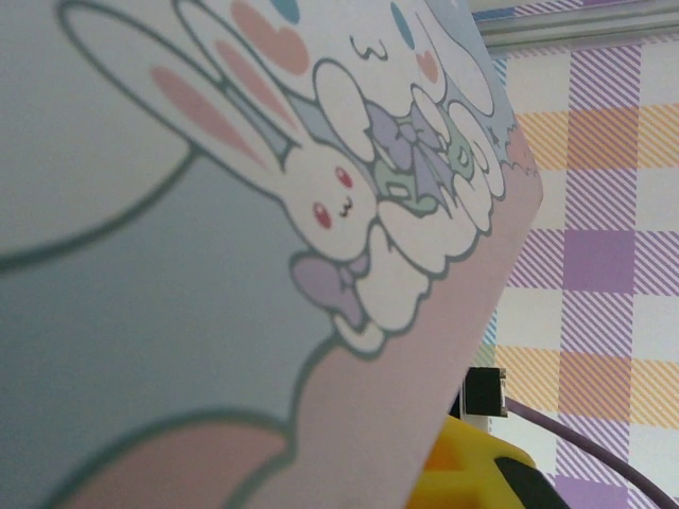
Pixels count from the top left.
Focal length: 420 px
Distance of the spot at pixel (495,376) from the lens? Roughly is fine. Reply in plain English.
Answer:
The spot at pixel (495,376) sits about 200 millimeters away.
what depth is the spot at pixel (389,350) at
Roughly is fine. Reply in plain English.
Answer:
The spot at pixel (389,350) sits about 61 millimeters away.
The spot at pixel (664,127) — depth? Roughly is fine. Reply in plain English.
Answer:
Roughly 574 millimeters from the viewpoint.
